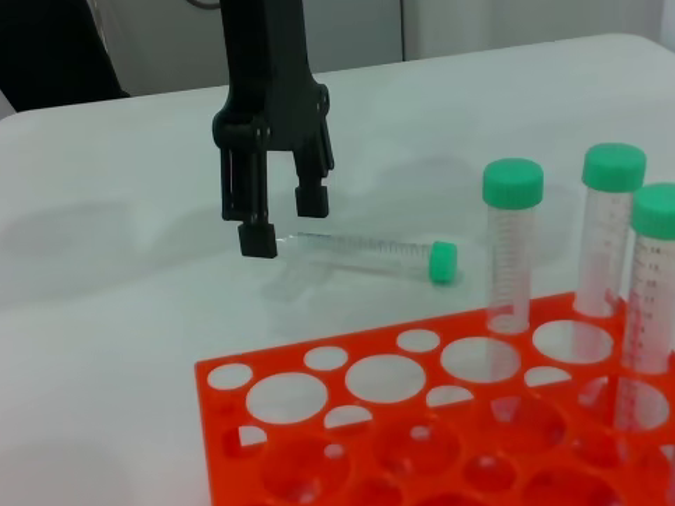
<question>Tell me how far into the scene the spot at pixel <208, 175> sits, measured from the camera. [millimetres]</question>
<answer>632 mm or so.</answer>
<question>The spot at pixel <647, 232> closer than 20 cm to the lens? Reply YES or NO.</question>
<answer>NO</answer>
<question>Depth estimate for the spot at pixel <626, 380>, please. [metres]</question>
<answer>That's 0.313 m.</answer>
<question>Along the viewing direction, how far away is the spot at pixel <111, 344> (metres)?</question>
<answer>Estimated at 0.453 m.</answer>
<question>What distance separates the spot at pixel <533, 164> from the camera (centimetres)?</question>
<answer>About 30.9 cm.</answer>
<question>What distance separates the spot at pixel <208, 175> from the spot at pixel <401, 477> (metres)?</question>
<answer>0.389 m or so.</answer>
